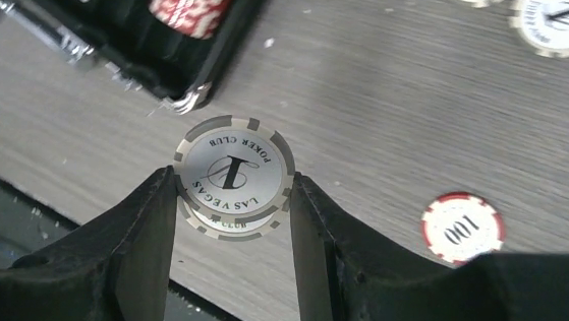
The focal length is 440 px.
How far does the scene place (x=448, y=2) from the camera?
22.5 centimetres

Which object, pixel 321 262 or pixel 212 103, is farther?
pixel 212 103

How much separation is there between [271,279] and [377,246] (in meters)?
0.229

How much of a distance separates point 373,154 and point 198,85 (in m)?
0.107

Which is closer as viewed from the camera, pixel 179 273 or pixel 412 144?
pixel 412 144

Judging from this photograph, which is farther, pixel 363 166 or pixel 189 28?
pixel 363 166

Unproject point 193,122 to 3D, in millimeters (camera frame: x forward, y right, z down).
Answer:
(293, -62, -26)

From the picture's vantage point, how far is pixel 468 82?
0.759 feet

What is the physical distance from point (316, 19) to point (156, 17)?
9.7cm

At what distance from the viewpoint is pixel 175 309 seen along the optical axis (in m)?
0.340

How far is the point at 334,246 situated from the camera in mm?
84

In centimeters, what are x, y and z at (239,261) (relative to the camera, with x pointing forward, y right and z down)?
(30.9, -3.2, 7.0)

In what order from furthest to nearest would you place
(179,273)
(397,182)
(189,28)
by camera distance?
1. (179,273)
2. (397,182)
3. (189,28)

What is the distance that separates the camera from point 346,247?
83 mm

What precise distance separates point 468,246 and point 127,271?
21.7cm

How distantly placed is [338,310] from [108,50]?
0.239 m

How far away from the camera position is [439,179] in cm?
24.9

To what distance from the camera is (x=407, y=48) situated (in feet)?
0.777

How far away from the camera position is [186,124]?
296 millimetres

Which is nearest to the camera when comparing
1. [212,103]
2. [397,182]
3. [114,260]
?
[114,260]

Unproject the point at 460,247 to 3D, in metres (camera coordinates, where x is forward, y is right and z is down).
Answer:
(0.251, 0.094, 0.047)

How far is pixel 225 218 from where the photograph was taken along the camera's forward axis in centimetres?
14.2

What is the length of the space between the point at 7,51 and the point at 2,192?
0.131 m
